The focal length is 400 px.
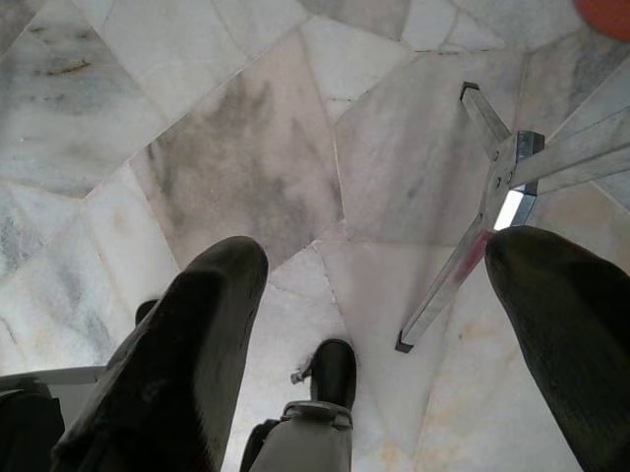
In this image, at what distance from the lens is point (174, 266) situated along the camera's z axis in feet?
2.241

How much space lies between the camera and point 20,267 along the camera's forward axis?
2.354ft

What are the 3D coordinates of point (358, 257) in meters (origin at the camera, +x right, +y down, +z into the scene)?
(0.071, 0.041, 0.648)

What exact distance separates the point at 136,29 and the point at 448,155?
588 millimetres

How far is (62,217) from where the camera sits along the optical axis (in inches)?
28.00

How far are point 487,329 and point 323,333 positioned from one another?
25.7 cm

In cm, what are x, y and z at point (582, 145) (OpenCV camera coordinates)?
(13.7, -4.4, 20.4)

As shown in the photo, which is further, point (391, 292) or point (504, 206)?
point (391, 292)

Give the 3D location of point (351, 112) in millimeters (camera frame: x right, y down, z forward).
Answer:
(61, -196, 660)

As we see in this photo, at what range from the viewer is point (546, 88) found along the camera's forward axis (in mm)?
630

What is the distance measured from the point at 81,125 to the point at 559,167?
0.760m

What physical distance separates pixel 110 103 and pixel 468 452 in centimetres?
83.6

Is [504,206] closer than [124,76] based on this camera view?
Yes

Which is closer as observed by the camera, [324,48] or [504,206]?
[504,206]

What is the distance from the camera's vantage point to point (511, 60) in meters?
0.637

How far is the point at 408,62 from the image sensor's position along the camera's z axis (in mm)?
652

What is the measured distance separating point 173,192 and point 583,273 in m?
0.686

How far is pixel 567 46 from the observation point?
0.630 m

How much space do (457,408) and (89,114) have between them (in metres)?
0.799

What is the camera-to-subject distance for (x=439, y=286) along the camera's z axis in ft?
1.491

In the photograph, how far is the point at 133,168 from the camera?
27.55 inches
